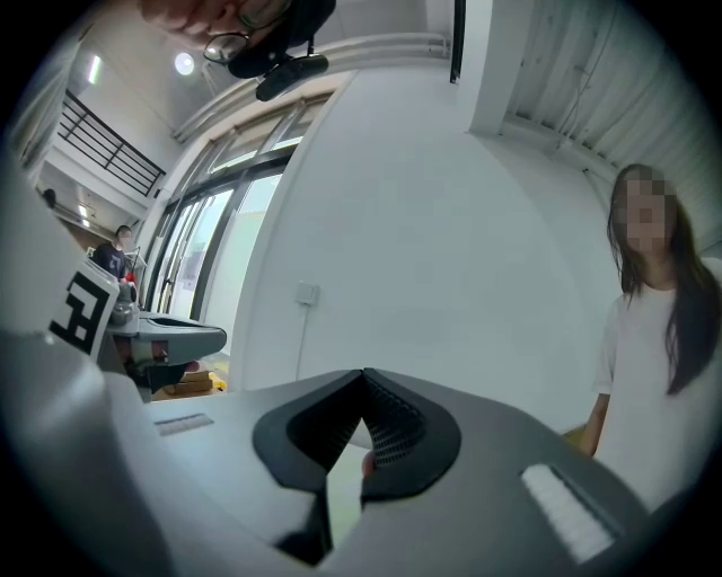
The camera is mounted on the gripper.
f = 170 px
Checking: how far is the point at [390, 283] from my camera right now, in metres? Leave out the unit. 0.634
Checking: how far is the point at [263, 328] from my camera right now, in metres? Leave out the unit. 0.684
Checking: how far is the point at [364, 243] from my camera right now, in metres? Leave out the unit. 0.694
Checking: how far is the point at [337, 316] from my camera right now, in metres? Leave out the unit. 0.641
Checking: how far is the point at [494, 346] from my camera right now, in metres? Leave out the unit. 0.504
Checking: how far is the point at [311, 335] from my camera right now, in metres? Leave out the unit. 0.640
